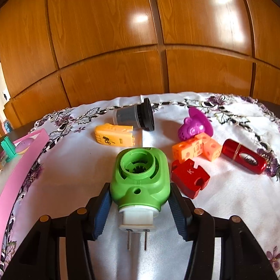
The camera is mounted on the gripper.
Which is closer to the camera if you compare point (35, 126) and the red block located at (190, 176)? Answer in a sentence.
The red block located at (190, 176) is closer.

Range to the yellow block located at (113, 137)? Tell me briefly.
Roughly 197 millimeters.

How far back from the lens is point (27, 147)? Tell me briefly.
Maybe 222 millimeters.

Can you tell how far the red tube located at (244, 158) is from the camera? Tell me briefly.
Somewhere near 133 millimeters.

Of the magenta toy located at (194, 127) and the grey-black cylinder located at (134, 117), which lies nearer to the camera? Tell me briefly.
Closer: the magenta toy

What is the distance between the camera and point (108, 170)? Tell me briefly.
About 166 millimeters.

